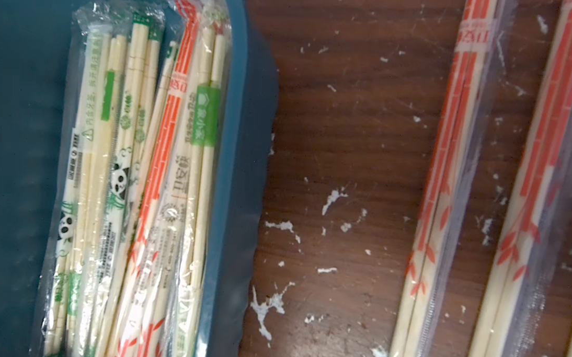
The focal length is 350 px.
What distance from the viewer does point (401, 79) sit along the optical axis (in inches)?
6.94

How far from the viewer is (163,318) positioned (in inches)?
7.50

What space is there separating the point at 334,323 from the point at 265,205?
6.6 centimetres

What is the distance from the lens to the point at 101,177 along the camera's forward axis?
0.20m

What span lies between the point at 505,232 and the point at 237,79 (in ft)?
0.41

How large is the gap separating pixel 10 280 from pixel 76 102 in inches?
4.37

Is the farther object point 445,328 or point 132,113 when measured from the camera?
point 132,113

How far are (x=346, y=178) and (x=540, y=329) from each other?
98 millimetres

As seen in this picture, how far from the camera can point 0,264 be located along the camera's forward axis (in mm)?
191

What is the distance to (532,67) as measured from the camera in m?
0.16

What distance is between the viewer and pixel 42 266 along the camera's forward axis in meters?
0.21

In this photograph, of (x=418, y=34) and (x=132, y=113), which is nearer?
(x=418, y=34)

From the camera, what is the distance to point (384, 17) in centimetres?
17.9

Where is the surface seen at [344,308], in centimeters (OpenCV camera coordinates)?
(2.8, 6.1, 17.9)

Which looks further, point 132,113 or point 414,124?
point 132,113

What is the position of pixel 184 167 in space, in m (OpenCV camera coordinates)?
(-0.056, -0.006, 0.186)

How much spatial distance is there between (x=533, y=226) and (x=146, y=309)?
0.19 metres

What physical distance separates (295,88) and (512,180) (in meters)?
0.10

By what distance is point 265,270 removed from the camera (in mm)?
191

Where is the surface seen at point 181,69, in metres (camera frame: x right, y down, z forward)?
(-0.056, -0.054, 0.185)

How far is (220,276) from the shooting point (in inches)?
5.12
